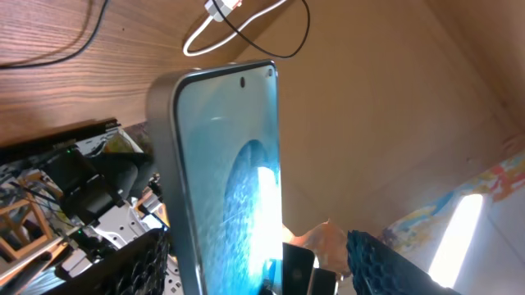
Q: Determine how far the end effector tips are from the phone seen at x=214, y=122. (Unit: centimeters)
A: 5 cm
